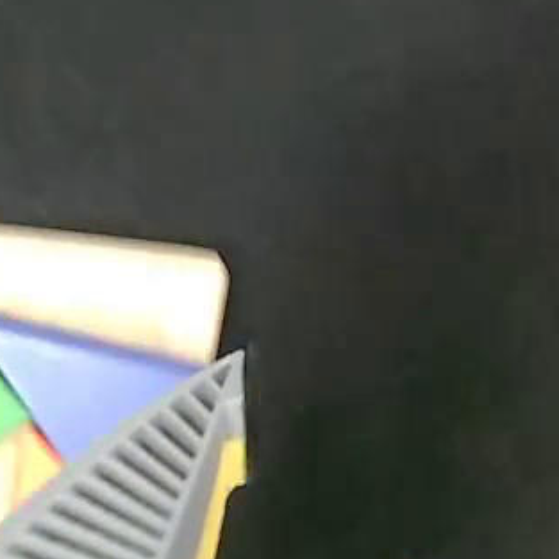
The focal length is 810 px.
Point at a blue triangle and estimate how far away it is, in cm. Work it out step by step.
Location: (77, 383)
Edges: (57, 448), (86, 338)
Size in the image = sqrt((86 - 57)^2 + (448 - 338)^2) = 114 px
Actual size: about 2.3 cm
Depth = focal length * actual size / size in the image = 810 * 2.3 / 114 = 16.3 cm
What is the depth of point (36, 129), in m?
0.15
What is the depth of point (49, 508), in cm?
9.3
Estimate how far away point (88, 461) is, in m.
0.10
